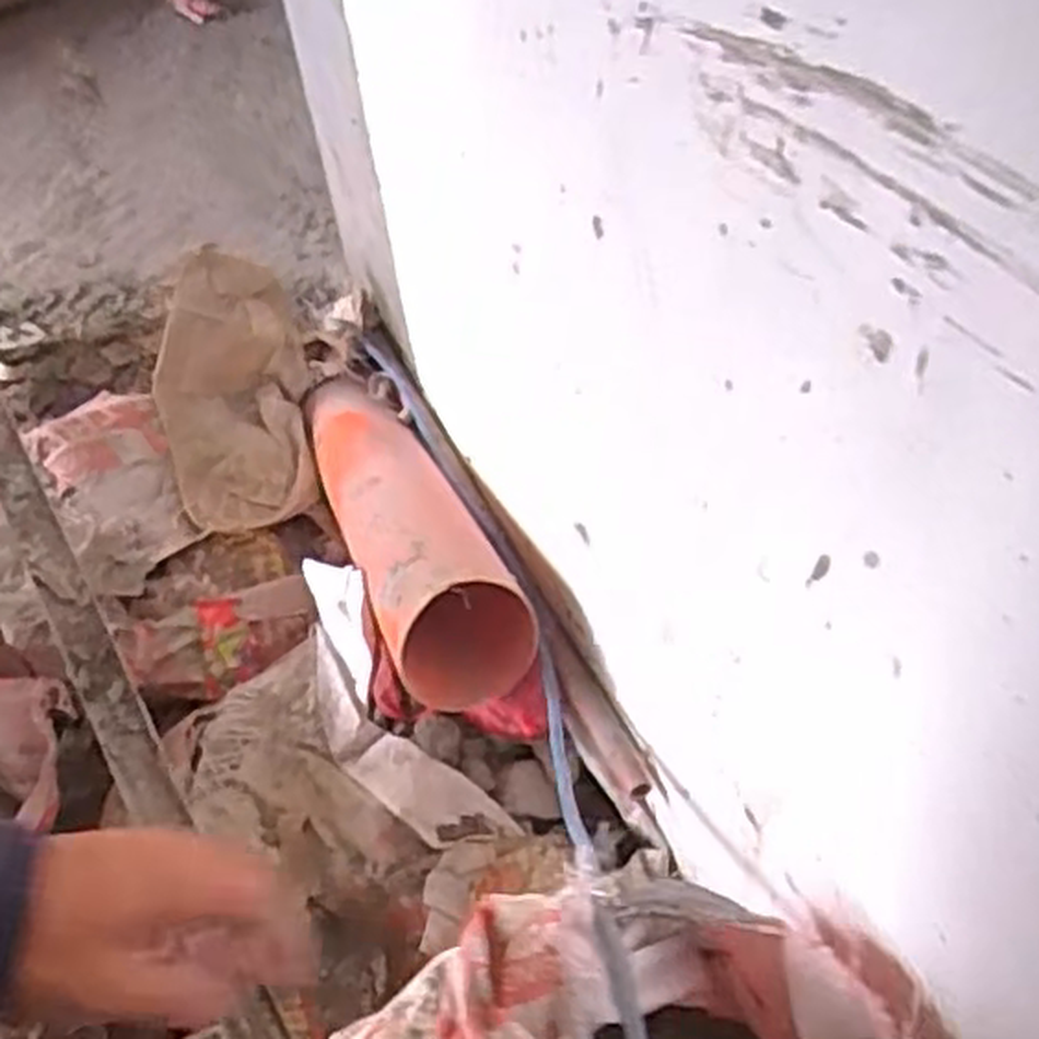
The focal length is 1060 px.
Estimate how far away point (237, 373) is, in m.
1.046
